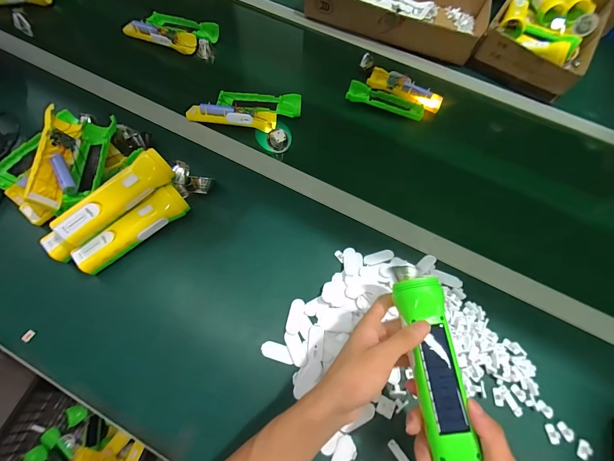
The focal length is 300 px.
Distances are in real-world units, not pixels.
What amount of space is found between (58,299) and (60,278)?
0.098 ft

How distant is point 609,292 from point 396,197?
0.562 metres

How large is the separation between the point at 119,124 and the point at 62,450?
3.311 ft

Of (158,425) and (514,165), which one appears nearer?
(158,425)

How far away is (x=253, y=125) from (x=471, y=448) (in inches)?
21.34

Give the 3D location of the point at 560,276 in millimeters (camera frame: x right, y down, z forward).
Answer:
(647, 117, 753)

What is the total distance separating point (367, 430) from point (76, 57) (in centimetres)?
106.2

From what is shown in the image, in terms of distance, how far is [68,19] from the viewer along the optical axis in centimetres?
75.2

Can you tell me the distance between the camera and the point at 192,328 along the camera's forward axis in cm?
41.7

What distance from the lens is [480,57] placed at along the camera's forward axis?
67.9 cm

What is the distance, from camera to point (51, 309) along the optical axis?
0.401 metres

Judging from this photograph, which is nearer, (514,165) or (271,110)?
(271,110)

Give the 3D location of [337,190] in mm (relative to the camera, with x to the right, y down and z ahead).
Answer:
(52, -69, 508)

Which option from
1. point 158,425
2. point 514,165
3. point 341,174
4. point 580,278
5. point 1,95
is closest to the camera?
point 158,425

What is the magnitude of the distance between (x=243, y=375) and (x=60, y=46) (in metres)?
0.928

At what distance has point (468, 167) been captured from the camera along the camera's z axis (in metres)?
0.923

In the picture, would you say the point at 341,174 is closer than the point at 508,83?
Yes

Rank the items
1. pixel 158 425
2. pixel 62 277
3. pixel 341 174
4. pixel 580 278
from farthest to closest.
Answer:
pixel 580 278, pixel 341 174, pixel 62 277, pixel 158 425

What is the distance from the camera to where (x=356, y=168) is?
0.539m

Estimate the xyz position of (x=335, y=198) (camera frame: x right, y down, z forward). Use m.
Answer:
(0.049, -0.055, 0.507)

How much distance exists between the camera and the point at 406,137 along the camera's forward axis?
945 millimetres

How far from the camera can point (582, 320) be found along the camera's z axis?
0.437 m

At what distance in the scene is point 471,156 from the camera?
90.9 cm
